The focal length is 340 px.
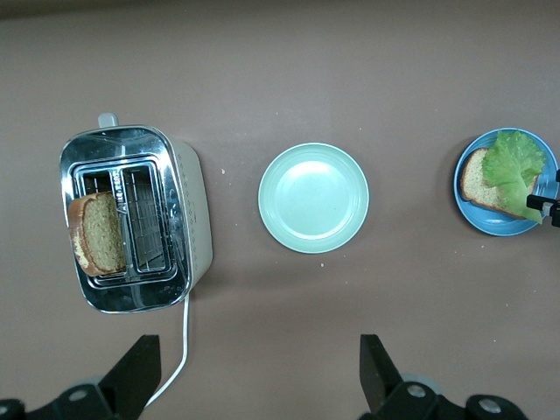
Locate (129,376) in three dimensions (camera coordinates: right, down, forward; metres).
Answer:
(-0.055, 0.059, 0.121)

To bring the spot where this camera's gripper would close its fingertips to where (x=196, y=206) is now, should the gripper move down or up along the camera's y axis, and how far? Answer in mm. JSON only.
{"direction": "up", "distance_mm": 73}

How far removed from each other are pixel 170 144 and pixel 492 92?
0.583 m

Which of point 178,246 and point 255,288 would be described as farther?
point 255,288

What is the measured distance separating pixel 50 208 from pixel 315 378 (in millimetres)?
593

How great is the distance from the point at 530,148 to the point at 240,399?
71.5 centimetres

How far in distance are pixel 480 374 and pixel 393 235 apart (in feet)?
1.097

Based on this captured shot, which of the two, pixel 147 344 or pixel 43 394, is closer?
pixel 147 344

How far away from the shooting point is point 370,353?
5.14 inches

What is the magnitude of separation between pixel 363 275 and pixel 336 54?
41.0 centimetres

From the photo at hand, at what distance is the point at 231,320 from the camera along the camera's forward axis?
0.644 m

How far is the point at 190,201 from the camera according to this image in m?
0.484

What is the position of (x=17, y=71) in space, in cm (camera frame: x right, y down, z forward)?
(-47.1, -25.3, 59.7)

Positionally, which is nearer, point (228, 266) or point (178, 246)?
point (178, 246)

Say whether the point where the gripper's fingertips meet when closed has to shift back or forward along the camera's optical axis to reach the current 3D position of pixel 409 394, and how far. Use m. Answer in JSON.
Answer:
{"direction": "back", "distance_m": 0.061}

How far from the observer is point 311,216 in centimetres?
62.6

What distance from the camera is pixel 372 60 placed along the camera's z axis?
613 millimetres

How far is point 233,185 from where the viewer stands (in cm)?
62.4

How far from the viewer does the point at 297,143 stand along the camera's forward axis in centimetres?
62.1

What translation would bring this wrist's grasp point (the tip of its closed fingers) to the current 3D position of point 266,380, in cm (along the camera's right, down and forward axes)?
(-2.2, 26.1, 49.2)

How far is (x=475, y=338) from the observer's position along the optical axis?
661 millimetres

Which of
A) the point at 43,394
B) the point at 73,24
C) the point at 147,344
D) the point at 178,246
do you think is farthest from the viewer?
the point at 43,394

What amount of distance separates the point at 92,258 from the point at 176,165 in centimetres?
15.4

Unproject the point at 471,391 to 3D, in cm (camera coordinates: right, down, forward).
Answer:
(37.6, 35.5, 67.1)

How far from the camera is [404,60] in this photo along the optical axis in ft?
2.017

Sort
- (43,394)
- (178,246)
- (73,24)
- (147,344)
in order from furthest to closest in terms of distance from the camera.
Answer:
1. (43,394)
2. (73,24)
3. (178,246)
4. (147,344)

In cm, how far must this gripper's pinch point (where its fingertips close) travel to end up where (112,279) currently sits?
35.5
